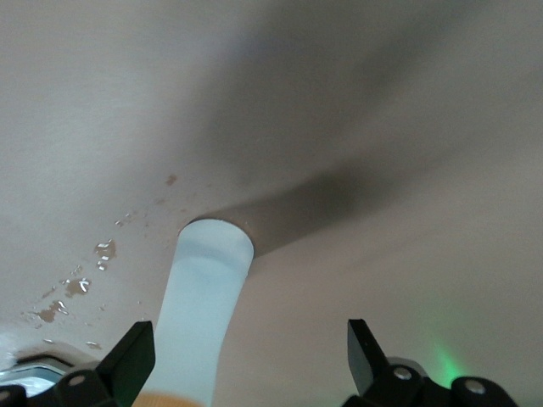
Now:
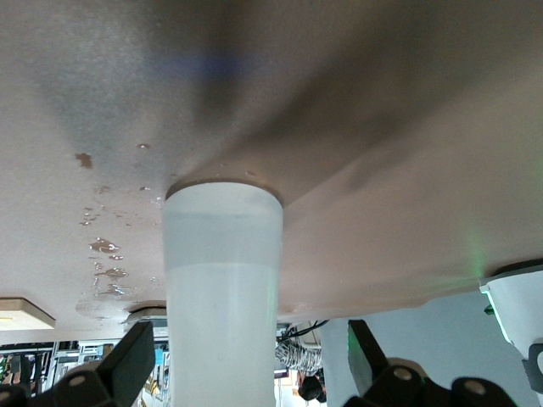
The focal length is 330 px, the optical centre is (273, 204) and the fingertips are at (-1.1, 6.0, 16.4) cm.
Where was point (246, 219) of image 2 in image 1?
[230, 261]
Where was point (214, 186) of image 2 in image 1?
[225, 224]
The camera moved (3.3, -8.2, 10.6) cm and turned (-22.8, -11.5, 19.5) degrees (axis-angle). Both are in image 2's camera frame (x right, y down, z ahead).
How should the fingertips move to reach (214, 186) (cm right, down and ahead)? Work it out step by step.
In image 1: (225, 224)
Lens distortion: small
Corrected for the turn = (225, 224) rotated by (22.8, 11.5, -19.5) degrees = (277, 95)
Disparity in y = 95 - 186 = -91 px
Pixels from centre = 95 - 204 = -109 px
Depth = (focal length * move down - pixels from centre * move ahead) / disparity = (330 * (-8.2) - (-109) * 10.6) / (-91) = (-2706 - (-1155.4)) / (-91) = -1550.6 / (-91) = 17.0 cm
Right of the camera = (x - centre x) * depth / focal length = (214 - 273) * 17.0 / 330 = -3.0 cm
Down from the camera = (y - centre y) * depth / focal length = (186 - 204) * 17.0 / 330 = -0.9 cm
From the fingertips = (right, down, depth) - fingertips = (-3.0, -0.9, 17.0) - (-1.1, 6.0, 16.4) = (-1.9, -6.9, 0.6) cm
Is that point where the fingertips would close? no
